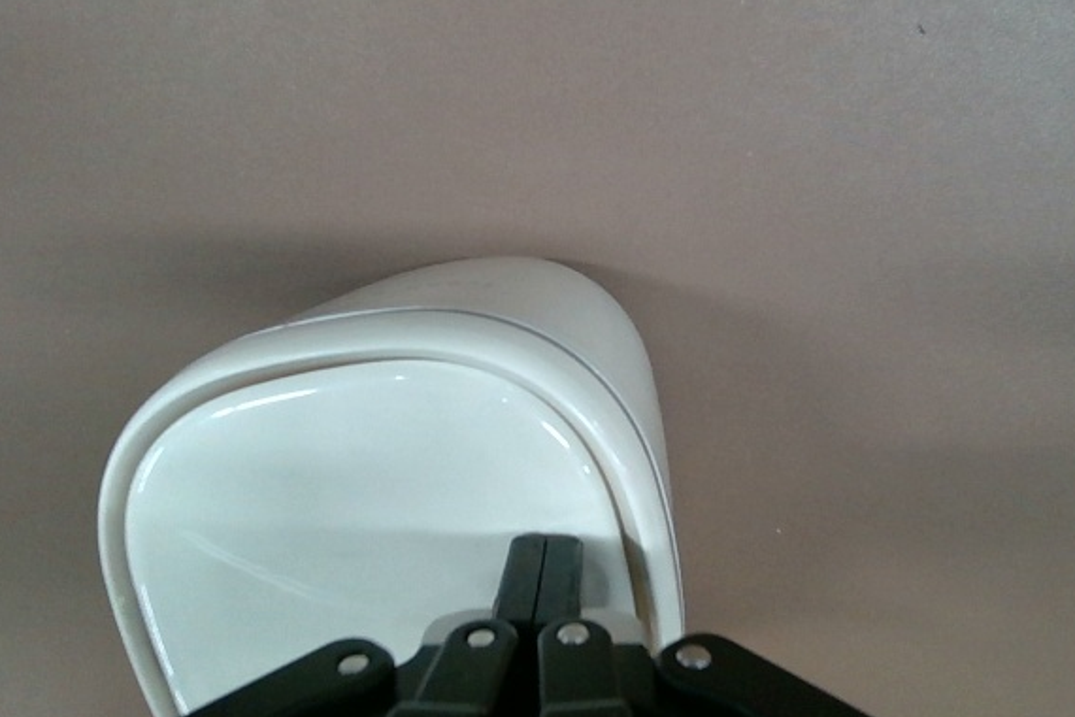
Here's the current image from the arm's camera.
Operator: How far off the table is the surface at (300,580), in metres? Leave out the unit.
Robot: 0.132
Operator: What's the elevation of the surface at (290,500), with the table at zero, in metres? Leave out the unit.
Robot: 0.135
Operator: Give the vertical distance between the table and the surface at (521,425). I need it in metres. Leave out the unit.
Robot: 0.137
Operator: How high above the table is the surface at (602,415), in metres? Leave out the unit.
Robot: 0.132
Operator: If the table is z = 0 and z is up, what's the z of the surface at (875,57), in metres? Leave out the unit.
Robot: 0.000
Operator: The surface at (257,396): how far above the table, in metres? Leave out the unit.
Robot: 0.135
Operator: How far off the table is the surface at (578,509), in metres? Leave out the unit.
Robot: 0.135
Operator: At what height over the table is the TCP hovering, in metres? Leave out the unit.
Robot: 0.128
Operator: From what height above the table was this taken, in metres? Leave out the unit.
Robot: 0.266
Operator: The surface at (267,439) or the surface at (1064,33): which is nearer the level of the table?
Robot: surface at (1064,33)
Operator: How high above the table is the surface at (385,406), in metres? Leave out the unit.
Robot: 0.137
